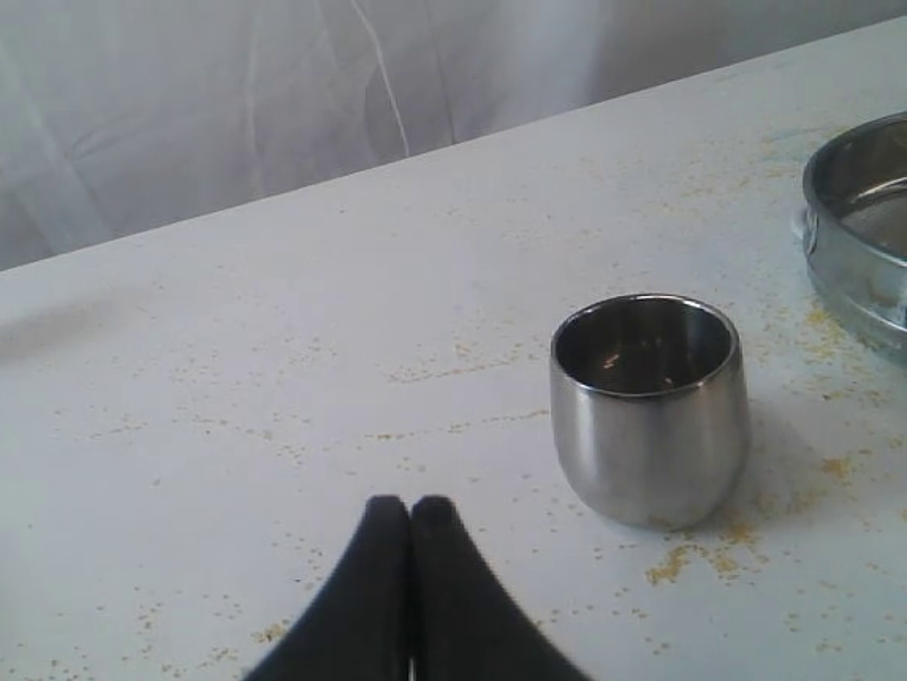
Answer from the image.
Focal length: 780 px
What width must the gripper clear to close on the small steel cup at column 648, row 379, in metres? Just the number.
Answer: 0.070
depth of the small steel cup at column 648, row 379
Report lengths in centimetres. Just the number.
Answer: 32.6
